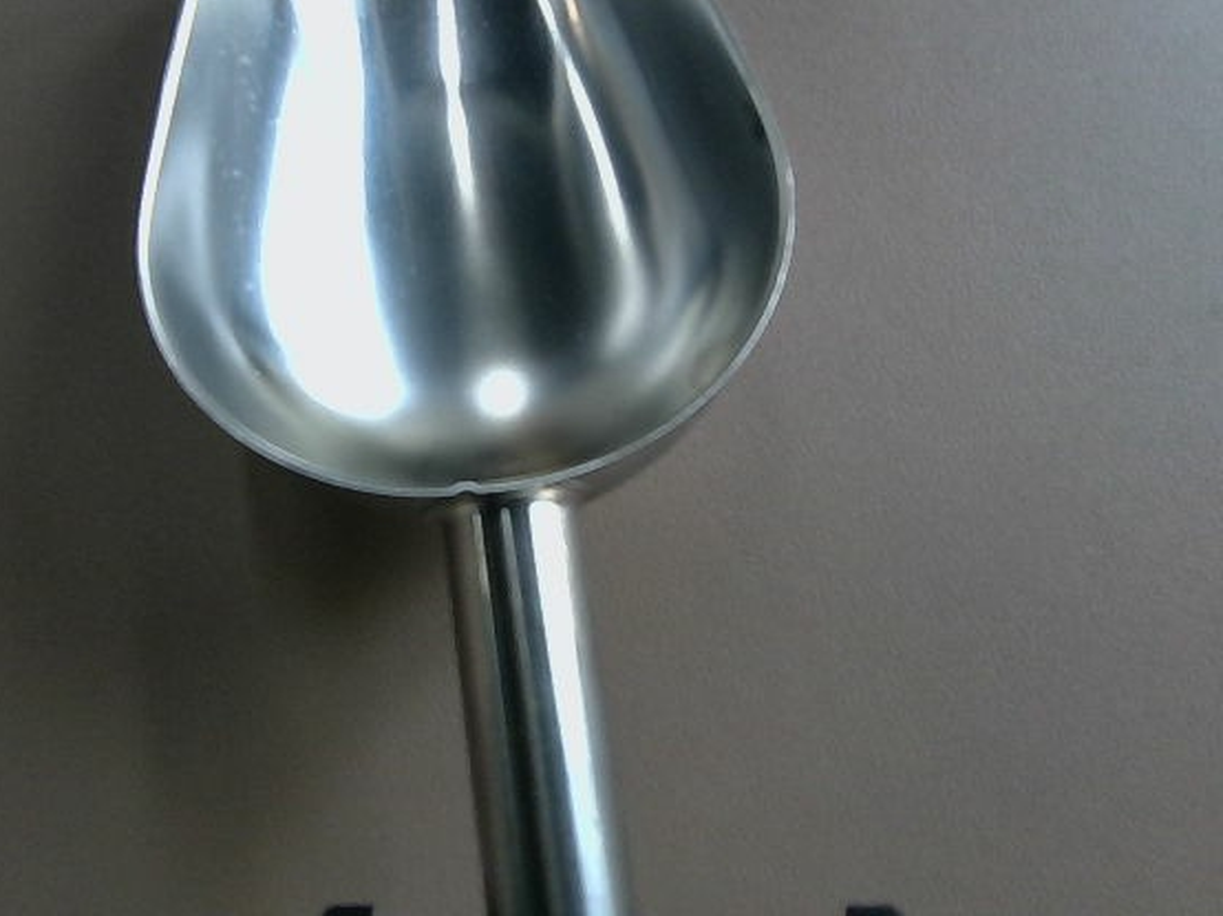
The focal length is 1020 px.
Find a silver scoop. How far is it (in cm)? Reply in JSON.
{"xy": [464, 230], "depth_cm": 16.9}
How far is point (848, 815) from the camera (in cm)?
16.9
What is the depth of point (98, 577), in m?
0.18
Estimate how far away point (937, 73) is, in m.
0.20
